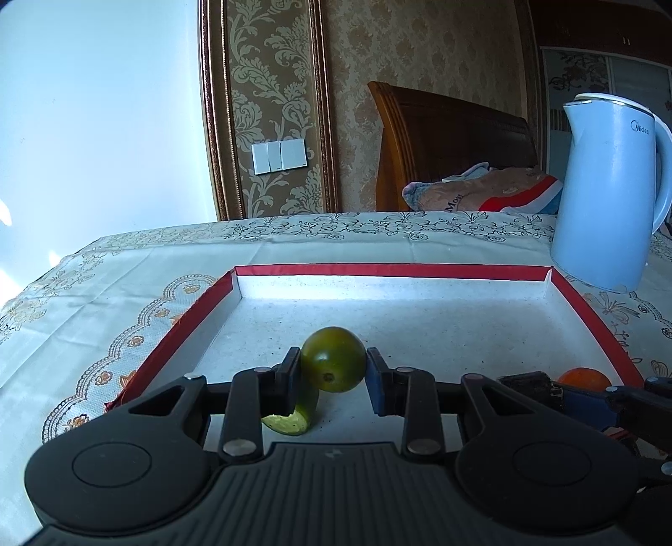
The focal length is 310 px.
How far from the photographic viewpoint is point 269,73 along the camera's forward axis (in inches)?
29.96

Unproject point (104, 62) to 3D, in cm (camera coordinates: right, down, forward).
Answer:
(-60.5, -57.8, 51.3)

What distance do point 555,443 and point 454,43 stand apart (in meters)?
1.92

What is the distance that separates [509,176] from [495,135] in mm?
471

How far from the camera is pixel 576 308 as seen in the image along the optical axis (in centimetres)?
20.7

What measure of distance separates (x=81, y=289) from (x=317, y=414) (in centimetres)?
41.5

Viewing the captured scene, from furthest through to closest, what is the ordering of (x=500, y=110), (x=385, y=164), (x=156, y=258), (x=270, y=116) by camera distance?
1. (x=500, y=110)
2. (x=385, y=164)
3. (x=270, y=116)
4. (x=156, y=258)

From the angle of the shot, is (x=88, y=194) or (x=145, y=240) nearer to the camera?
(x=145, y=240)

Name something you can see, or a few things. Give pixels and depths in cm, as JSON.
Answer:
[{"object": "red-rimmed white tray", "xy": [391, 270], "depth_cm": 28.1}, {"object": "patterned tablecloth", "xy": [105, 303], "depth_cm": 32.1}, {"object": "round green fruit", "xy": [333, 359], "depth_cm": 13.8}, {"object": "wooden headboard", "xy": [445, 143], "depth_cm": 124.8}]

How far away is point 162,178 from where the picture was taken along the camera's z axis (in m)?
0.73

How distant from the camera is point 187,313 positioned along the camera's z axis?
0.23 m

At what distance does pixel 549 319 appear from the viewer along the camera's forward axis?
0.771 feet

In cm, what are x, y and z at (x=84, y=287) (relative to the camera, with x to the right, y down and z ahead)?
(-37.4, 1.1, 36.6)

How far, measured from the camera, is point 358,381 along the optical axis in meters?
0.14

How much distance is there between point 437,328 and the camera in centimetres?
24.2

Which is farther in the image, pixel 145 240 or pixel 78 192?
pixel 78 192

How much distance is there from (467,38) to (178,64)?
1646 millimetres

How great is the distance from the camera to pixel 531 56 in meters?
1.87
